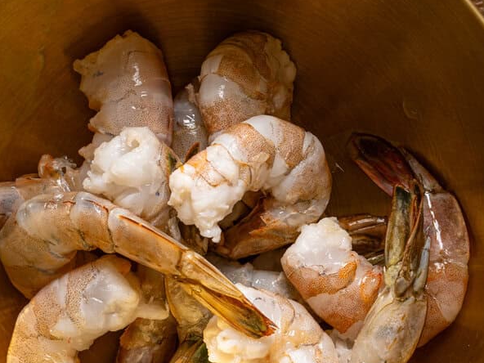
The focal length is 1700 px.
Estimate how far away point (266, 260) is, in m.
0.565
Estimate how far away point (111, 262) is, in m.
0.535
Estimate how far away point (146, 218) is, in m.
0.528
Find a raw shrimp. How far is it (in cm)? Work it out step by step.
Position in the image: (111, 233)
Edge pixels: (8, 221), (264, 319)
Span in the image = √((264 - 8)² + (319 - 221)²) = 274 px
Actual span ≈ 8.4 cm
Depth = focal length · actual span / span in the image = 1700 · 8.4 / 274 = 52.1 cm
